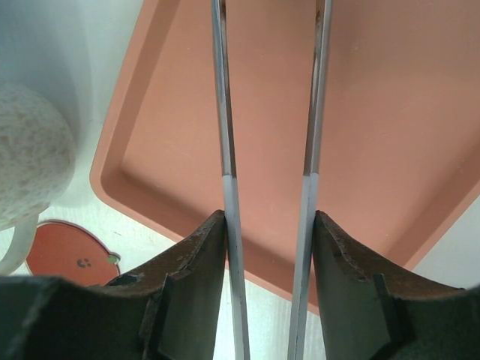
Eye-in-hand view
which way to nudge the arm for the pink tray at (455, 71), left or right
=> right
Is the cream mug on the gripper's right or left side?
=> left
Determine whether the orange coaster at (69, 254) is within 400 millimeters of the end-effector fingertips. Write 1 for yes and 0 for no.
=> 1
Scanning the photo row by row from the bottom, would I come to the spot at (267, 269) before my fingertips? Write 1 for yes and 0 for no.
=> 1
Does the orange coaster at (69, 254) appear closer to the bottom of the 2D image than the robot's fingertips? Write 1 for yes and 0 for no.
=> 1
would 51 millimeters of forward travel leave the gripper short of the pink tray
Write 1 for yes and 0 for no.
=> 1
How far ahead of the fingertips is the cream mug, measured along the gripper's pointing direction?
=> 45 millimeters
